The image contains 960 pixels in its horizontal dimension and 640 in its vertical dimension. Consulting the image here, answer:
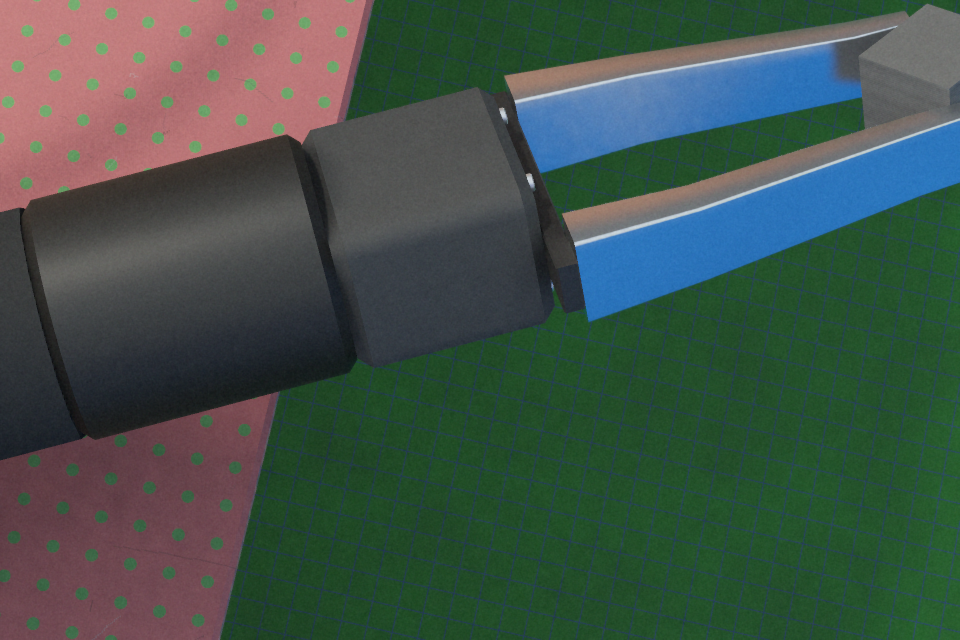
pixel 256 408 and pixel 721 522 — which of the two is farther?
pixel 721 522

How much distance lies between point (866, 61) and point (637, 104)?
0.067 meters

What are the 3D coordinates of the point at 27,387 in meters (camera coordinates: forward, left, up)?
(0.675, 0.118, -0.018)

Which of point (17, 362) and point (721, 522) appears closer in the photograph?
point (17, 362)

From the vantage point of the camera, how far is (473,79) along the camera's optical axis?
1467 mm

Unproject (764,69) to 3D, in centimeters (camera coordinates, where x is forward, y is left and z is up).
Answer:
(73.4, -8.1, 7.1)

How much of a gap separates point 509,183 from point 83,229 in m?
0.112

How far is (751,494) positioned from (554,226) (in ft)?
2.520

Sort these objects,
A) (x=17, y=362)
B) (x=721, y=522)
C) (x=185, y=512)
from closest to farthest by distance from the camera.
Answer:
(x=17, y=362), (x=185, y=512), (x=721, y=522)

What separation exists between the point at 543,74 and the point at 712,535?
0.725m

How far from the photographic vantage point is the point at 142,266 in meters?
0.673

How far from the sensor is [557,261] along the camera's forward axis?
67.6 cm

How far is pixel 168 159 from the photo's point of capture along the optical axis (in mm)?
811

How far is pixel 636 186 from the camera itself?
1.464 metres

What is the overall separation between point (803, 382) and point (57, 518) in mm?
734

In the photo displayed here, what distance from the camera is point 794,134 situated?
1479 mm

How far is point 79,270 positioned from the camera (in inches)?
26.51

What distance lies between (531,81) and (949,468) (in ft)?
2.529

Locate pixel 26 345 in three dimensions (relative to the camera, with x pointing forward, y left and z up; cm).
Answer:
(67.2, 11.8, -0.7)

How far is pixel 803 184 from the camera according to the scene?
68.4 centimetres

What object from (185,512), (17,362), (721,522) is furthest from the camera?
(721,522)

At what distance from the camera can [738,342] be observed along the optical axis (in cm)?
145.2
